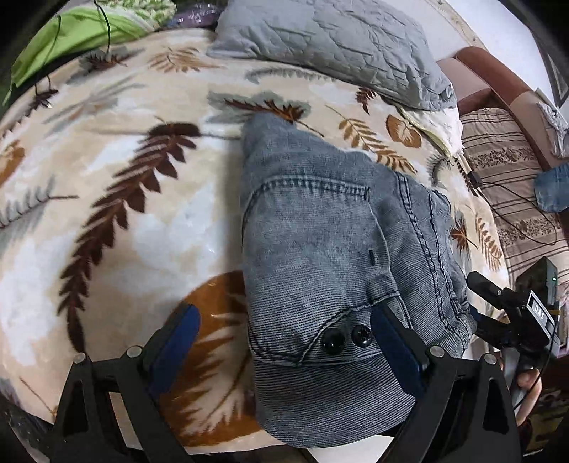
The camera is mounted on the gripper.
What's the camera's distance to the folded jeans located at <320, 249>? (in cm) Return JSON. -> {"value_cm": 12.8}
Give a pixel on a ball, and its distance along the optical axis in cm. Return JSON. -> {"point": null, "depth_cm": null}
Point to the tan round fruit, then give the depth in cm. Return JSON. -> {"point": null, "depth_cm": null}
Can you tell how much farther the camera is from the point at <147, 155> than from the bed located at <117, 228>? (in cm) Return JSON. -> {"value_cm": 3.2}
